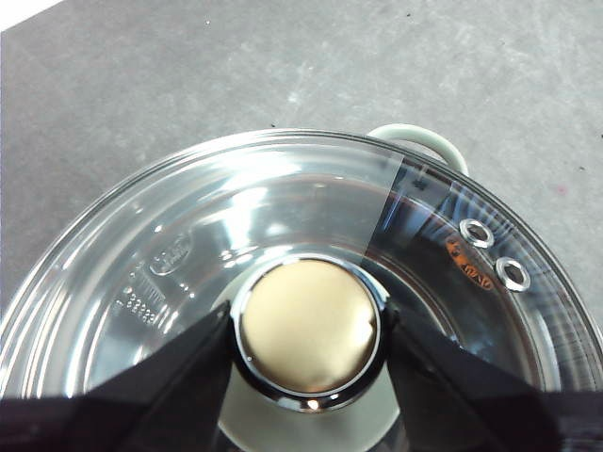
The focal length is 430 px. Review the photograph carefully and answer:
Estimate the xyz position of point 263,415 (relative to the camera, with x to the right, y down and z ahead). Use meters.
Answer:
(-0.013, 0.053, 0.121)

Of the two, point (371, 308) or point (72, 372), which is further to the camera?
point (72, 372)

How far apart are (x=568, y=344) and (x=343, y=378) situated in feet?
0.448

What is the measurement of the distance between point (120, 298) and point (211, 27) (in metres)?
0.355

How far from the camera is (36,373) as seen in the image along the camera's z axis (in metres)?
0.178

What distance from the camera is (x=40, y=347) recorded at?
181 mm

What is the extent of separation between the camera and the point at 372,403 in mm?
130

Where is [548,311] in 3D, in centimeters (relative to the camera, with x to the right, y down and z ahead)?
(11.0, 3.9, 19.6)

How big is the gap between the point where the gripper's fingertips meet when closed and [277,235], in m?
0.121

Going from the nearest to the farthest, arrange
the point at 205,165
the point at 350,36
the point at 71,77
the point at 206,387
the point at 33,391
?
the point at 206,387 < the point at 33,391 < the point at 205,165 < the point at 71,77 < the point at 350,36

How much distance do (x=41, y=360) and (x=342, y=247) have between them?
158 millimetres

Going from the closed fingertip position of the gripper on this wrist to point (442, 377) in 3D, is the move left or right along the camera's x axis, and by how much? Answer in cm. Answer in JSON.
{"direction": "right", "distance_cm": 2.6}

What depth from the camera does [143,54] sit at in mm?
440

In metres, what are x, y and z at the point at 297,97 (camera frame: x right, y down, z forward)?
(-0.011, -0.128, 0.423)

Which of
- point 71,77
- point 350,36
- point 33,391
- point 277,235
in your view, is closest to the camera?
point 33,391

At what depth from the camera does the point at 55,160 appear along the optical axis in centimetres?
37.7

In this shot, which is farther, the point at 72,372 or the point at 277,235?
the point at 277,235

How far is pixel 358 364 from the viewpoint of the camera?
0.346 ft

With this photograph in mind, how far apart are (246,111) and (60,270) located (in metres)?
0.261

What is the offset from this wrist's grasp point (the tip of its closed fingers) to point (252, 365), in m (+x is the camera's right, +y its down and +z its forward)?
(-0.013, 0.007, -0.028)

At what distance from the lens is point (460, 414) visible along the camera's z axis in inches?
3.02

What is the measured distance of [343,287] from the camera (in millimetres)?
115

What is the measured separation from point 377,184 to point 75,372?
6.82 inches

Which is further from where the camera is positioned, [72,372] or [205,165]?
[205,165]

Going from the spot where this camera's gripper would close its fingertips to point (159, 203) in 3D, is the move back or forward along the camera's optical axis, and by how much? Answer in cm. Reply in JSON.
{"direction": "forward", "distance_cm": 8.5}

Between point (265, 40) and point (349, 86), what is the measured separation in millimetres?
106

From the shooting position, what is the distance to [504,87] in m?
0.442
